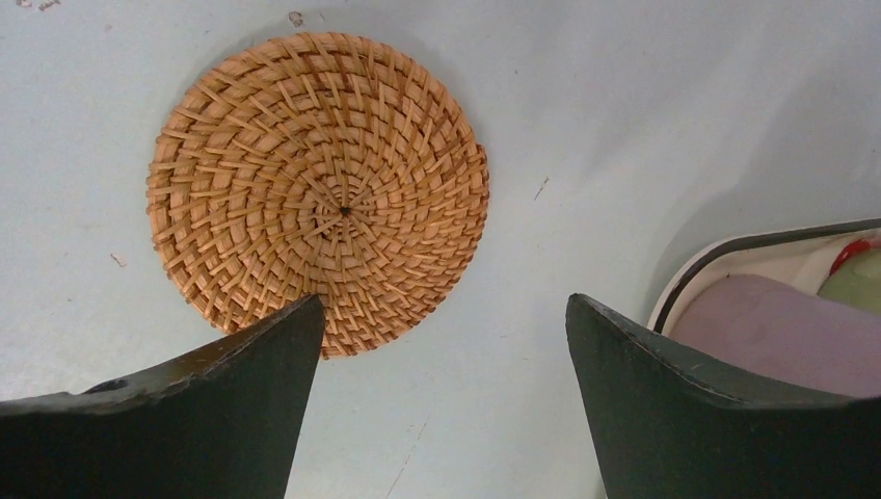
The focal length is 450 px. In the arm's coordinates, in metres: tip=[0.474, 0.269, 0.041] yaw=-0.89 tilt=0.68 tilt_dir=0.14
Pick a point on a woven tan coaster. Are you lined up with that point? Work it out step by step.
Woven tan coaster: pixel (317, 192)
Spot straight below the gripper: (423, 282)
Error right in the image: about -0.036 m
Error up in the image: about 0.037 m
Image right, in the arm's axes = (cos(yaw), sin(yaw)) = (cos(-0.89), sin(-0.89)) = (0.629, -0.777)
Image up, in the arm's axes = (-sin(yaw), cos(yaw)) = (0.777, 0.629)
Move = error right * image right + error up * image up = -0.036 * (0.629, -0.777) + 0.037 * (0.777, 0.629) = (0.006, 0.051) m
New position = tip + move = (0.474, 0.269) + (0.006, 0.051) = (0.480, 0.320) m
Length of the move = sqrt(0.006^2 + 0.051^2) = 0.051 m
Lined up (within 0.02 m)? 0.051 >= 0.02, so no
